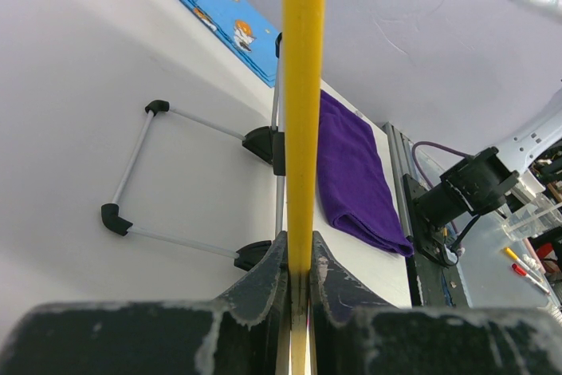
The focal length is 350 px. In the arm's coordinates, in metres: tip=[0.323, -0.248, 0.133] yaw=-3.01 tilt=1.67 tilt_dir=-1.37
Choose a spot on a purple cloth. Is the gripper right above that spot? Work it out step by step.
Purple cloth: pixel (356, 199)
Going straight down, the gripper lands at: (185, 341)
Offset right in the picture ≈ 0.173 m
Offset up in the picture ≈ 0.225 m
Picture right, in the arm's axes = (cos(yaw), sin(yaw)) = (cos(-3.01), sin(-3.01)) = (-0.991, -0.131)
Picture up, in the arm's axes = (-sin(yaw), cos(yaw)) = (0.131, -0.991)
Move = offset right × picture right + offset up × picture up = 0.173 × (-0.991, -0.131) + 0.225 × (0.131, -0.991) = (-0.142, -0.246) m
New position = tip + move = (0.323, -0.248) + (-0.142, -0.246) = (0.181, -0.494) m
Distance to move = √((-0.142)² + (-0.246)²) = 0.284 m
Lined up (within 0.02 m)? 0.284 ≥ 0.02, so no
